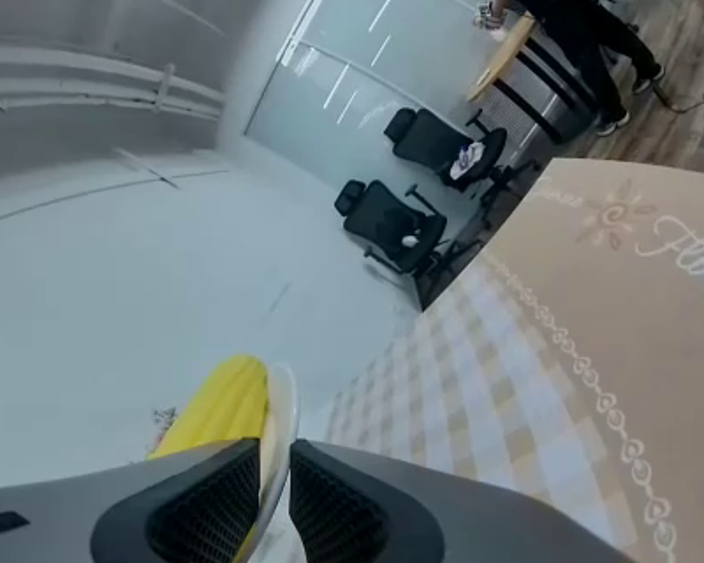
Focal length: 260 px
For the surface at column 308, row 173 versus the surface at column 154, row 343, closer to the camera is the surface at column 154, row 343.
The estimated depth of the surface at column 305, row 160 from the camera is 214 cm.
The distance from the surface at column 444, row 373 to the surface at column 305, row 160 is 215 cm.
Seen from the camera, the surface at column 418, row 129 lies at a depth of 185 cm.
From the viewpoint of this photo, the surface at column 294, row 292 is 125 cm away.
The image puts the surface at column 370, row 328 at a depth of 141 cm.
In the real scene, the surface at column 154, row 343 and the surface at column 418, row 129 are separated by 208 cm, point to point.
